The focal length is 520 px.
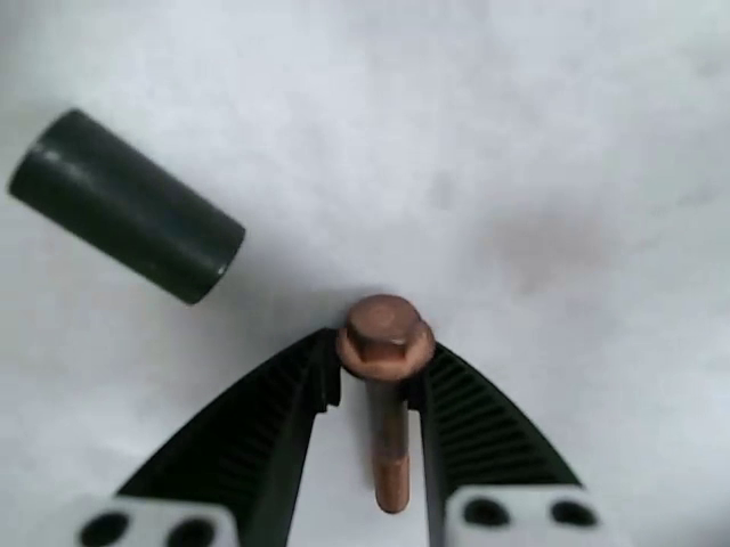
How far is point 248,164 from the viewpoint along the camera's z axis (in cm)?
10.9

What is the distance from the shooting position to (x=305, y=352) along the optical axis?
120 mm

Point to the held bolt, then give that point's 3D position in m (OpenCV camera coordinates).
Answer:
[388,342], at (0.007, 0.016, 0.108)

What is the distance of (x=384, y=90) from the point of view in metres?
0.10

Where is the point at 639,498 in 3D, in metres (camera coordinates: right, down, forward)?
(0.104, 0.085, 0.190)

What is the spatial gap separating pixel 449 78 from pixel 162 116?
0.06 m

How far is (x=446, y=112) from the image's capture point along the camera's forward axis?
0.339ft

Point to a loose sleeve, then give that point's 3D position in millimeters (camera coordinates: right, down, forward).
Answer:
(126,204), at (-44, -12, 100)

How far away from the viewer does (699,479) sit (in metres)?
0.18

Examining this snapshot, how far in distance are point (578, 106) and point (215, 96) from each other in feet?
0.23

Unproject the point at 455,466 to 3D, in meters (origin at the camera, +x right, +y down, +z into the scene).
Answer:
(0.016, 0.032, 0.084)

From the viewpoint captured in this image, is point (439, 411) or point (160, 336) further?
point (160, 336)

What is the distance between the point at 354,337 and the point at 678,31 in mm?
86

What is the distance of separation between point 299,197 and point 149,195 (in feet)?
0.10

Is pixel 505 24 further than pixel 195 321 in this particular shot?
No

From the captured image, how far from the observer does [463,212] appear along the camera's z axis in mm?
117

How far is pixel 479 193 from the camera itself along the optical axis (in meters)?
0.11

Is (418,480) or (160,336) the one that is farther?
(418,480)

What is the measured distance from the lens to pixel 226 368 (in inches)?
5.62
